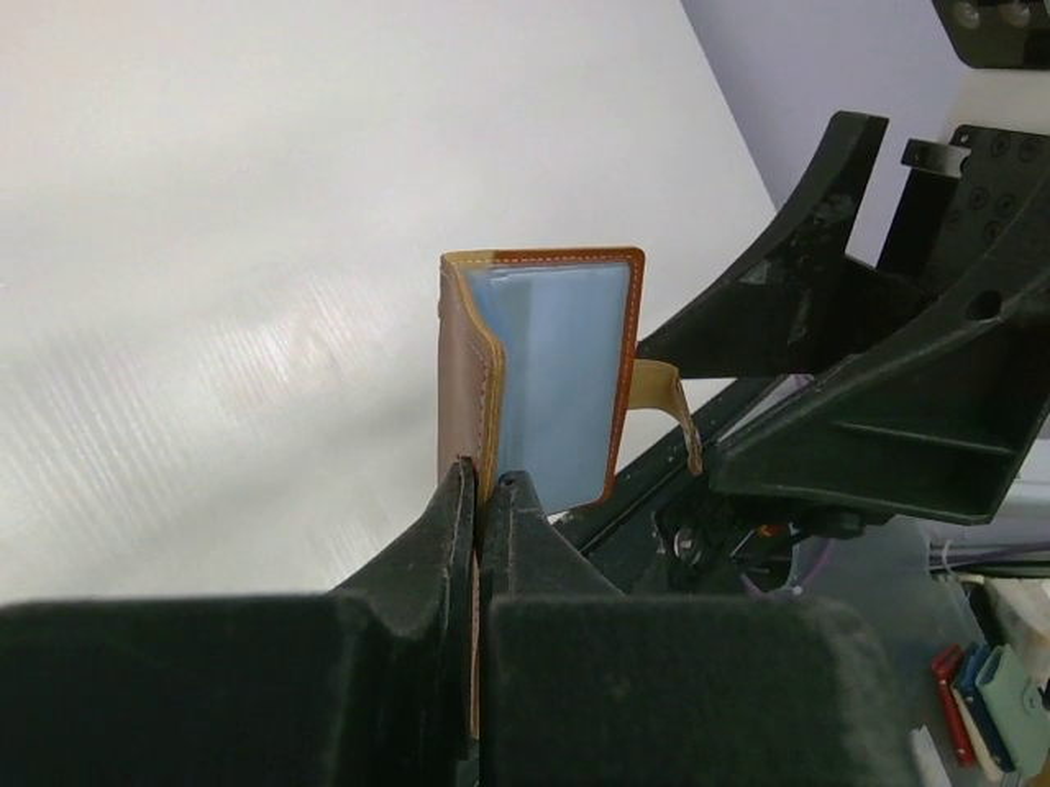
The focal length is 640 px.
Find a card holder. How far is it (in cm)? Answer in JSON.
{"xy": [542, 377], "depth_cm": 21.6}
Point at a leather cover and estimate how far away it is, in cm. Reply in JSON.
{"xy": [1008, 689], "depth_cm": 66.4}
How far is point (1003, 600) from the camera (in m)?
0.757
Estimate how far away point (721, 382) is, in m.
0.598
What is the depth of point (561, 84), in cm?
55.4
